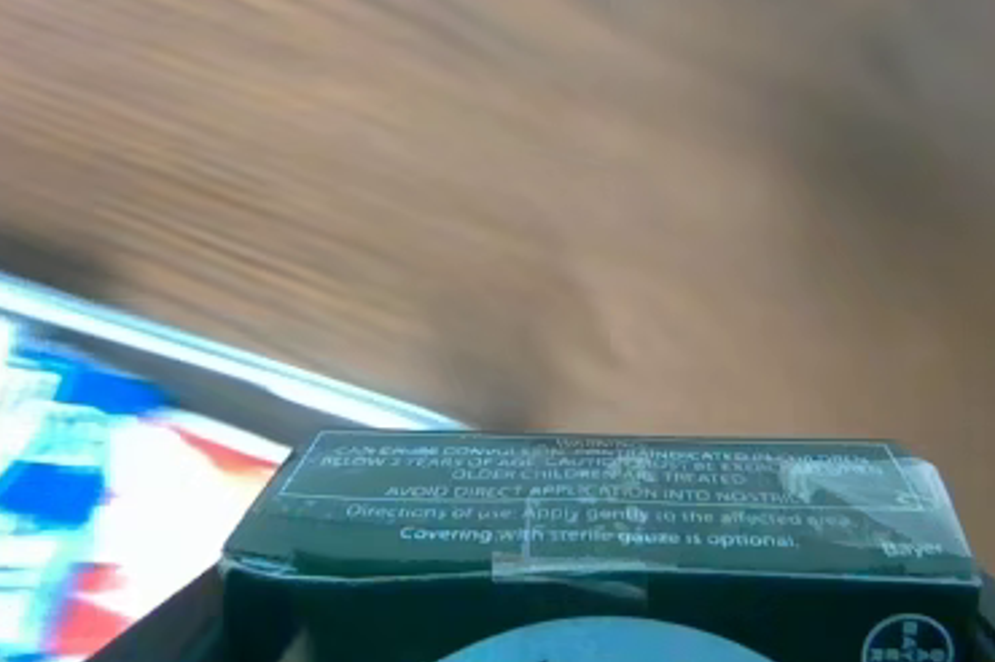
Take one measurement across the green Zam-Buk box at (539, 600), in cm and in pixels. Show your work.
Real size ≈ 6.2 cm
Endpoints: (227, 600), (974, 600)
Size in the image = 974 - 227 = 747 px
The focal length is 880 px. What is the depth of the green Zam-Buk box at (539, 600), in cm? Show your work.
Distance = focal length · real size / size in the image = 880 · 6.2 / 747 = 7.3 cm
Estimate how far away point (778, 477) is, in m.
0.082
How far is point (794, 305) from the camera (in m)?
0.367
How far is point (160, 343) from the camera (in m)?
0.346
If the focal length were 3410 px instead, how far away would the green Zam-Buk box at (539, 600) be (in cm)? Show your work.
Distance = focal length · real size / size in the image = 3410 · 6.2 / 747 = 28.3 cm
